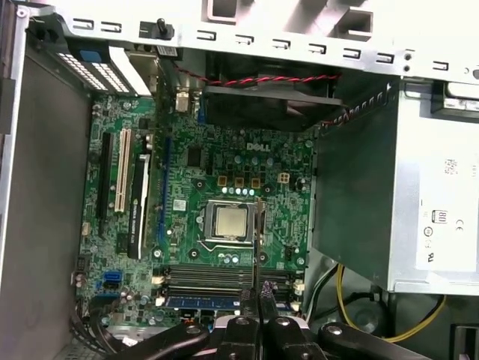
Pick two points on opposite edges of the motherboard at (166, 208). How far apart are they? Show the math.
True span ~ 24.8 cm
Opposite edges: (85, 200), (311, 225)
Span in pixels = sqrt((311 - 85)**2 + (225 - 200)**2) = 227 px
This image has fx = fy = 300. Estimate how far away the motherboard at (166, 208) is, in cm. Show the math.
Distance from the camera = focal length * true span / span in pixels = 300 * 24.8 / 227 = 32.8 cm
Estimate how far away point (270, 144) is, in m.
0.334
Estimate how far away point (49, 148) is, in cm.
24.7
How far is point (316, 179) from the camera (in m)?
0.347
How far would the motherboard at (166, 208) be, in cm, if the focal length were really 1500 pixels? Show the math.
Distance from the camera = focal length * true span / span in pixels = 1500 * 24.8 / 227 = 163.9 cm
